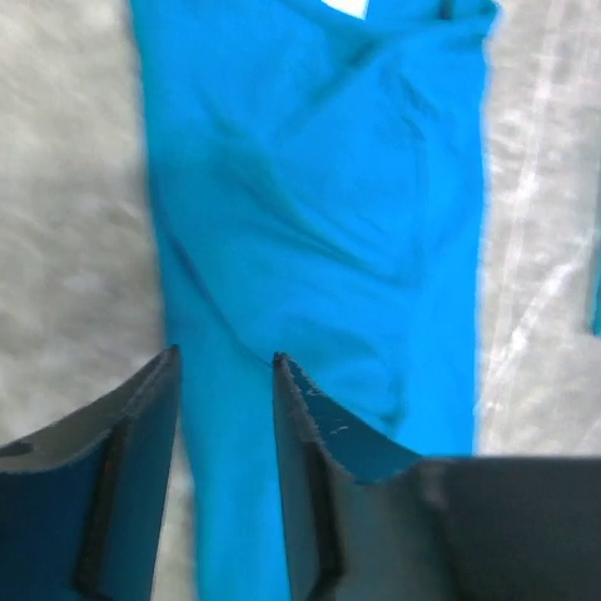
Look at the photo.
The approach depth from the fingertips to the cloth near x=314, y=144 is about 13 cm.
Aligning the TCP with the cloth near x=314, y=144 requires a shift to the right.
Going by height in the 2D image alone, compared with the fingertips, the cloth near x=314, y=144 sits higher.
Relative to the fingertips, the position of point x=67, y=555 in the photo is lower.
